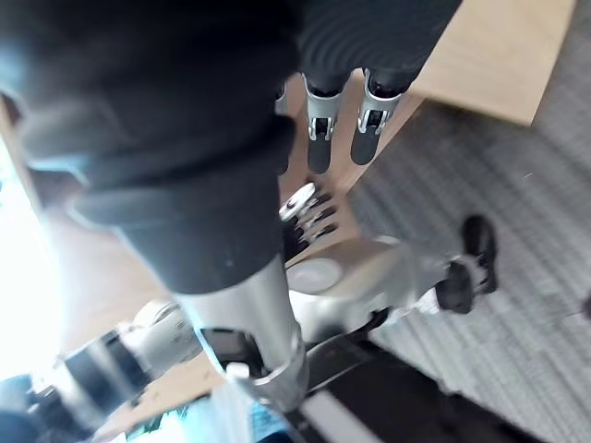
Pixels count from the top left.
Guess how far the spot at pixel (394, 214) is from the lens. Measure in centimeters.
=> About 80.8 centimeters from the camera.
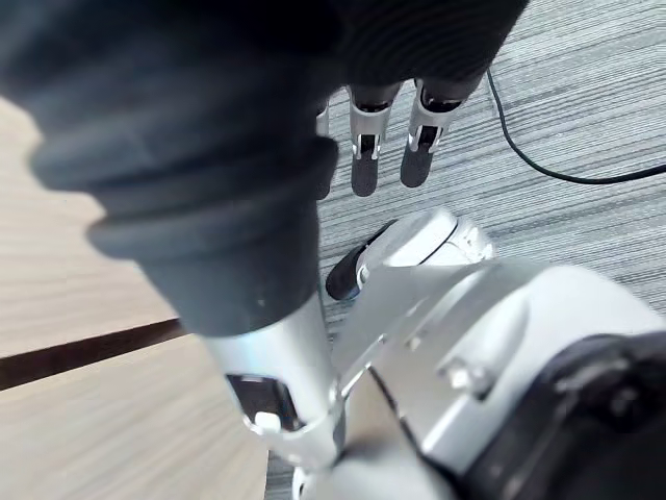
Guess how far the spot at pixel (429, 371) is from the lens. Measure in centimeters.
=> About 9.2 centimeters from the camera.
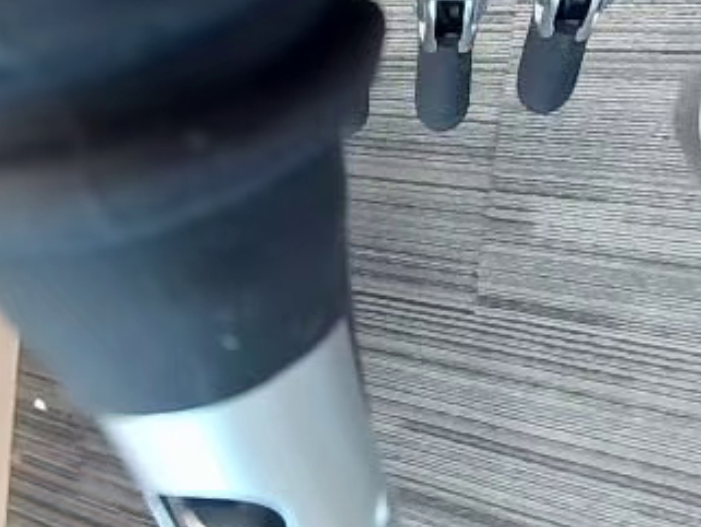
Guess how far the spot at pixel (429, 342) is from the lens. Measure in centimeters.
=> About 61.1 centimeters from the camera.
